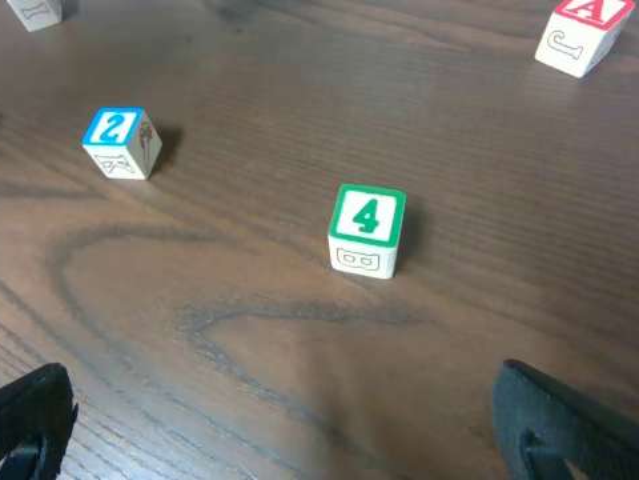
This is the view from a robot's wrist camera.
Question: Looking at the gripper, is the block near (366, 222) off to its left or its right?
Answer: Right

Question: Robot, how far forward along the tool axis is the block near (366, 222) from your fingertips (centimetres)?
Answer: 10.1 centimetres

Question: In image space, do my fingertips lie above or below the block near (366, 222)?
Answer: Below

